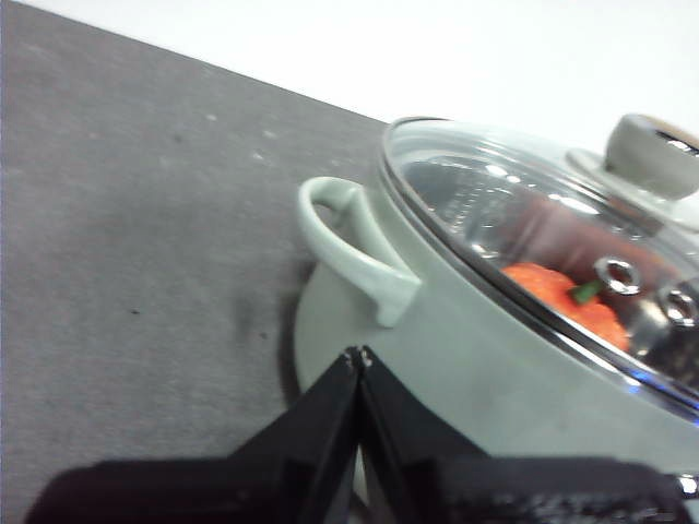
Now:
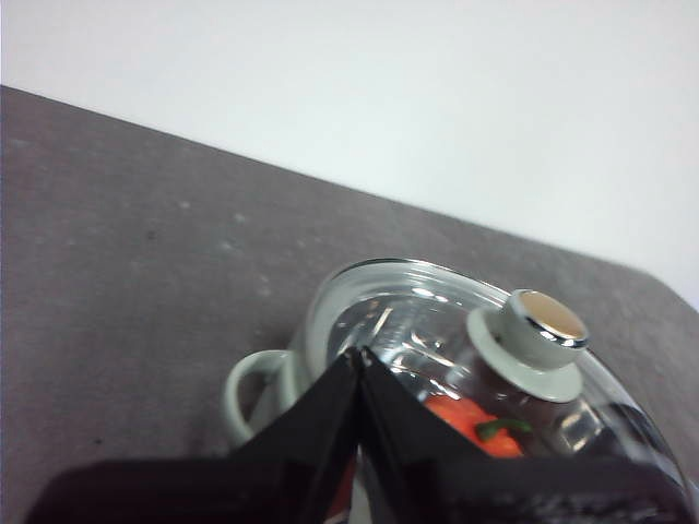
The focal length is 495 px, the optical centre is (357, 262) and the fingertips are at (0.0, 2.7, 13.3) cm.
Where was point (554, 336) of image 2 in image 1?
[688, 146]
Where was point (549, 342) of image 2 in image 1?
[682, 152]
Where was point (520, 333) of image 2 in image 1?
[643, 149]
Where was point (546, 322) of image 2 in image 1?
[677, 134]
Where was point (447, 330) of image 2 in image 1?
[521, 209]
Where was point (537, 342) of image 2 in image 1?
[667, 153]
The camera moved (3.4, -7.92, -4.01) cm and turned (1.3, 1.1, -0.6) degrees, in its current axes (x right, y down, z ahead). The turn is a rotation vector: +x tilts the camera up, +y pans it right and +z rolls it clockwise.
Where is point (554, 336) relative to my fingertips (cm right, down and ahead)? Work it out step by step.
Same point in image 1: (688, 146)
Lens distortion: small
With the camera's turn undone = (688, 146) rotated by (-1.3, -1.1, 0.6) degrees = (674, 163)
Disparity in y = 163 - 336 = -173 px
Pixels from centre = 163 - 262 = -99 px
Depth = (focal length · move down - pixels from centre · move ahead) / disparity = (495 · (-7.92) - (-99) · (-4.01)) / (-173) = (-3920.4 - 396.99) / (-173) = -4317.39 / (-173) = 25.0 cm
Right of the camera = (x - centre x) · depth / focal length = (554 - 357) · 25.0 / 495 = 9.9 cm
Down from the camera = (y - centre y) · depth / focal length = (336 - 262) · 25.0 / 495 = 3.7 cm
Offset = (right, down, depth) - fingertips = (9.9, 3.7, 25.0) - (0.0, 2.7, 13.3) = (9.9, 1.0, 11.7) cm
Between the fingers? no
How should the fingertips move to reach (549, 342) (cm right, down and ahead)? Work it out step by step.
Same point in image 1: (682, 152)
Lens distortion: small
With the camera's turn undone = (682, 152) rotated by (-1.3, -1.1, 0.6) degrees = (668, 168)
Disparity in y = 168 - 342 = -174 px
Pixels from centre = 168 - 262 = -94 px
Depth = (focal length · move down - pixels from centre · move ahead) / disparity = (495 · (-7.92) - (-94) · (-4.01)) / (-174) = (-3920.4 - 376.94) / (-174) = -4297.34 / (-174) = 24.7 cm
Right of the camera = (x - centre x) · depth / focal length = (549 - 357) · 24.7 / 495 = 9.6 cm
Down from the camera = (y - centre y) · depth / focal length = (342 - 262) · 24.7 / 495 = 4.0 cm
Offset = (right, down, depth) - fingertips = (9.6, 4.0, 24.7) - (0.0, 2.7, 13.3) = (9.6, 1.3, 11.4) cm
Between the fingers? no
